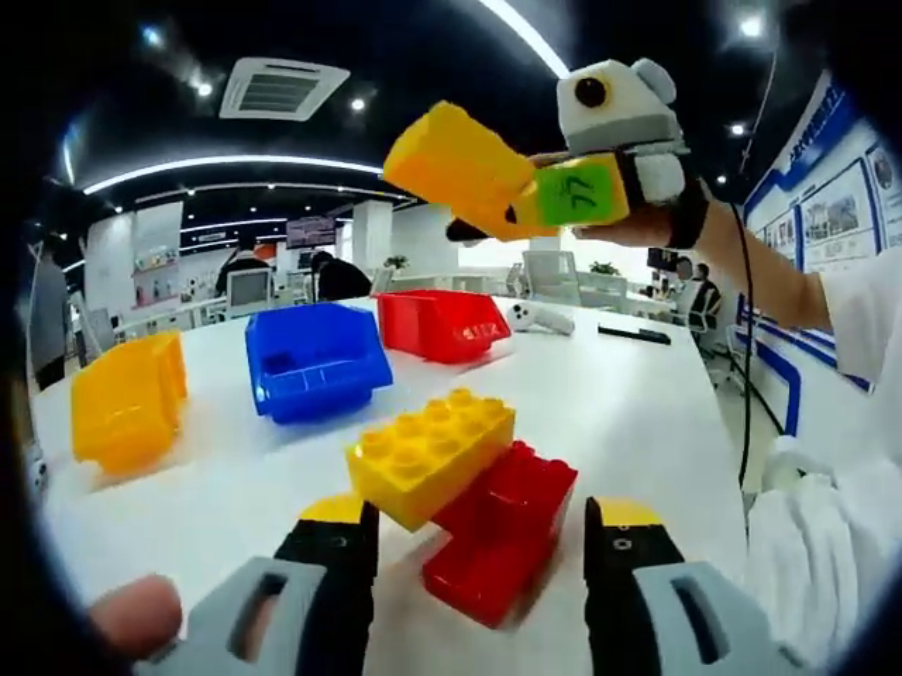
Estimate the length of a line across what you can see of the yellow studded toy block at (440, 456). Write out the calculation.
Real size ≈ 3.7 cm
Edges: (402, 414), (468, 488)
Size in pixels = √((468 − 402)² + (488 − 414)²) = 99 px
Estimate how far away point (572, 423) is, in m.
0.23
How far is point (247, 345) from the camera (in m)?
0.18
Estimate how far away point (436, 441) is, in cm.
9.8
